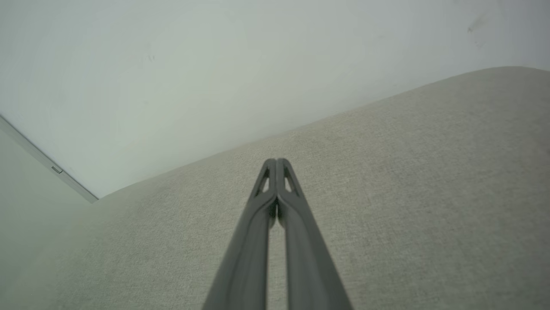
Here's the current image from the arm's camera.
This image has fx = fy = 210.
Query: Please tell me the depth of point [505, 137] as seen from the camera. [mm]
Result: About 212 millimeters
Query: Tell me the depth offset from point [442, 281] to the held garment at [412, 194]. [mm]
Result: No held garment in view, so I can't say.
